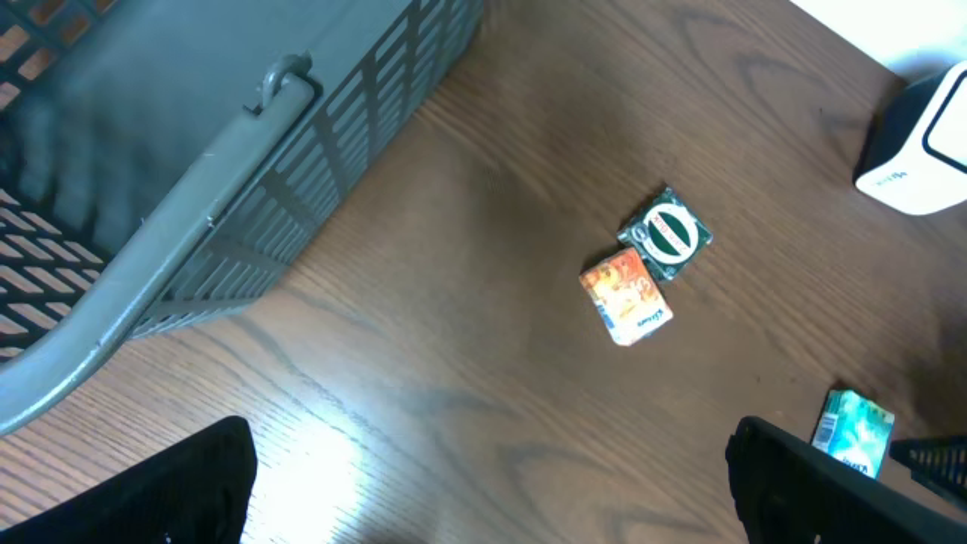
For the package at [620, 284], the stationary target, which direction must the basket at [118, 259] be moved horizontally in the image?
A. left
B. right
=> B.
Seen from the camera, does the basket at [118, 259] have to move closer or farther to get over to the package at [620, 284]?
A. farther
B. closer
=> A.
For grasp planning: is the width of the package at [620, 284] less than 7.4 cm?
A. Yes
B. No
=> A.
